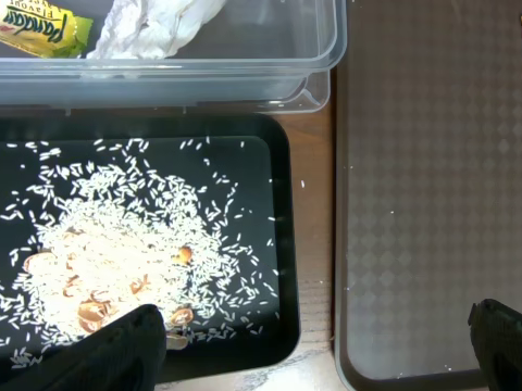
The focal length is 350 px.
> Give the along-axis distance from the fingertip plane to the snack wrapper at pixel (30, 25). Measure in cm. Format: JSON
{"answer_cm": 20.0}
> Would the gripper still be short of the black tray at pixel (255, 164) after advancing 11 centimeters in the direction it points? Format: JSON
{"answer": true}
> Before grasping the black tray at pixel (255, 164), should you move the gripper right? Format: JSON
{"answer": false}
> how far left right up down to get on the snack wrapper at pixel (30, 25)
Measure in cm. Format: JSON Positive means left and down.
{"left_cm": 19.8, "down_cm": -7.2}
